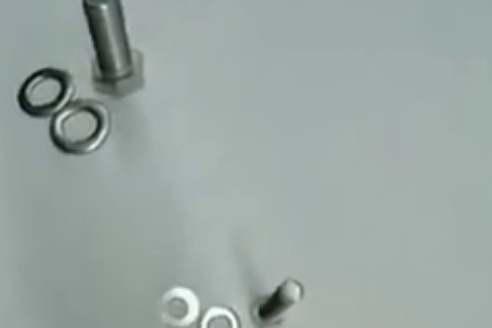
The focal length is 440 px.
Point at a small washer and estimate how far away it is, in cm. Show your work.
Position in the image: (59, 75)
Endpoints: (20, 108), (69, 76)
Span in pixels = sqrt((69 - 20)^2 + (108 - 76)^2) = 59 px
Actual span ≈ 3.7 cm
Depth = focal length * actual span / span in pixels = 440 * 3.7 / 59 = 27.6 cm
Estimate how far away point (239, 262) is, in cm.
21.7
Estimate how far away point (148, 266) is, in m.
0.217
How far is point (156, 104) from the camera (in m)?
0.256
